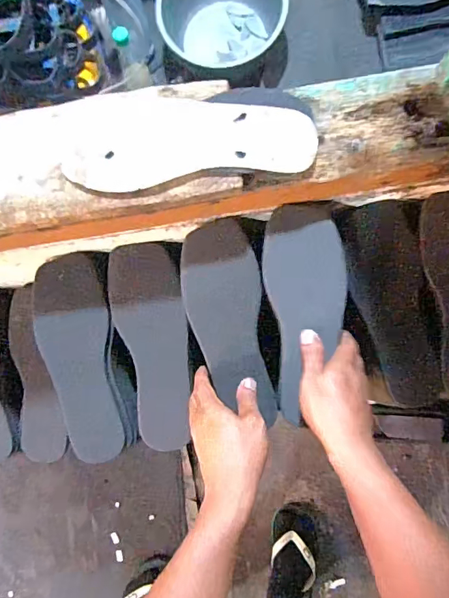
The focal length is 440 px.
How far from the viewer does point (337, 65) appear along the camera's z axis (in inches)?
45.25

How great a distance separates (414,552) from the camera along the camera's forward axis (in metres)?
0.339

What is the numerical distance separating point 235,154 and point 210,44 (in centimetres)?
84.0

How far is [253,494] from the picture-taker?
15.75 inches

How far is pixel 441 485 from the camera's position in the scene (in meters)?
0.993

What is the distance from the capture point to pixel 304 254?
506mm

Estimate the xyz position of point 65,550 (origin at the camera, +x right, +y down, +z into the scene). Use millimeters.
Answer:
(-376, 598, 1021)

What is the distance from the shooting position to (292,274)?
509 millimetres

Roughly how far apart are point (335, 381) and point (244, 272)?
0.166m

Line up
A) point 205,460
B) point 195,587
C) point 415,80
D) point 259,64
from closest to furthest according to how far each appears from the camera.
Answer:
point 195,587
point 205,460
point 415,80
point 259,64

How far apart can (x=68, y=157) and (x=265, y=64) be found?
87.3 centimetres

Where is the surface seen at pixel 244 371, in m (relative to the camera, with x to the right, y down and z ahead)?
(0.024, 0.085, 0.509)

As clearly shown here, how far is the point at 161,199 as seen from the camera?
458 mm

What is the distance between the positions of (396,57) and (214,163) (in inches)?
35.37

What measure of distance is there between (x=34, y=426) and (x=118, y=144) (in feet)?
2.702

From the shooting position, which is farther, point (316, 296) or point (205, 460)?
point (316, 296)

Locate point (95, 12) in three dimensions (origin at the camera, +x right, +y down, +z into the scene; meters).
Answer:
(-0.262, -0.581, 0.953)

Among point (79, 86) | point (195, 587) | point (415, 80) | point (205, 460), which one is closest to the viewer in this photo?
point (195, 587)

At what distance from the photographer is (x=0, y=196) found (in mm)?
466

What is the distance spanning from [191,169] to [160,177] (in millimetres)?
32

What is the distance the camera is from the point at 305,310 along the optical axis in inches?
19.83

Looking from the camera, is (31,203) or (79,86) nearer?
(31,203)

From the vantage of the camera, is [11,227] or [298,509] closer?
[11,227]
